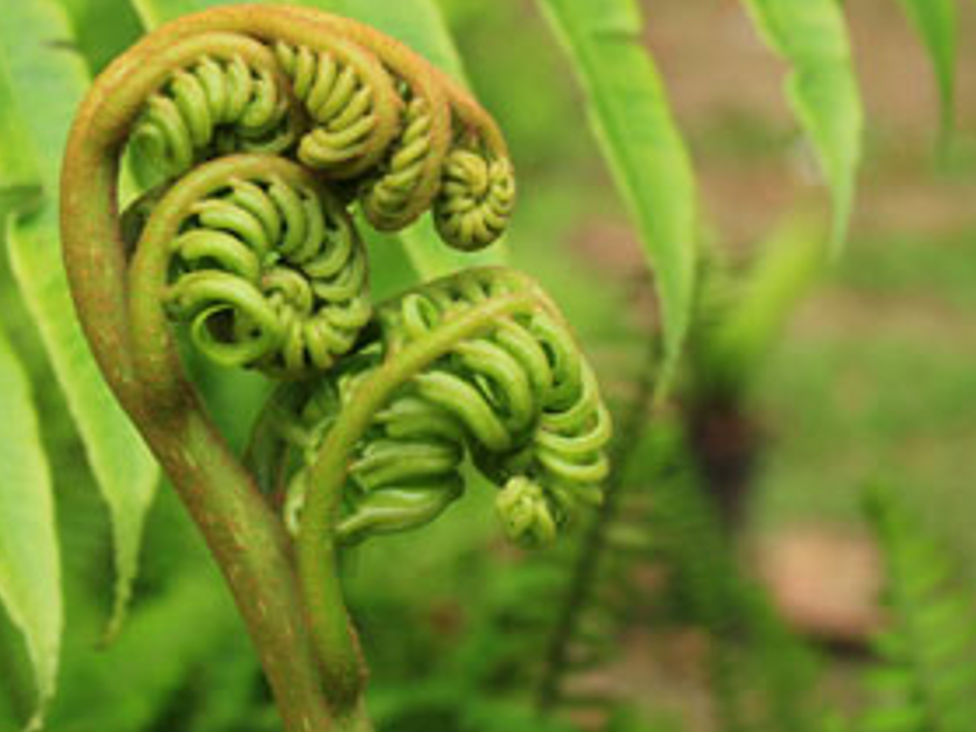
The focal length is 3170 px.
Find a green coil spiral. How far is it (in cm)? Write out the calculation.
Position in the image: (299, 288)
Edge pixels: (152, 36), (522, 541)
Size in the image = sqrt((522 - 152)**2 + (541 - 36)**2) = 626 px
Real size ~ 6.4 cm
Depth = focal length * real size / size in the image = 3170 * 6.4 / 626 = 32.4 cm
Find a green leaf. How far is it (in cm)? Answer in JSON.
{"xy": [12, 127], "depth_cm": 42.0}
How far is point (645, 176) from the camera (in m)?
0.429
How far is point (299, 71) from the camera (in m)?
0.326
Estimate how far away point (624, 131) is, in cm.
43.0
